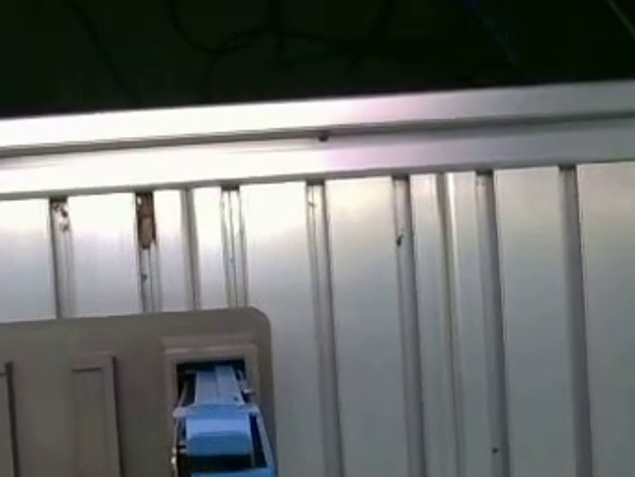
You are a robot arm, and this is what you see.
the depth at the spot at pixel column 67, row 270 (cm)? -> 33.2
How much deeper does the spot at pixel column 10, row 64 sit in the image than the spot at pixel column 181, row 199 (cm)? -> 79.3
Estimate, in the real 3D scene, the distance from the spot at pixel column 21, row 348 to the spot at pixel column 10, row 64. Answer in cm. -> 95.0
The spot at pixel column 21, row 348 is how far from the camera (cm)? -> 31.4
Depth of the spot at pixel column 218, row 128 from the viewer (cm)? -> 34.3
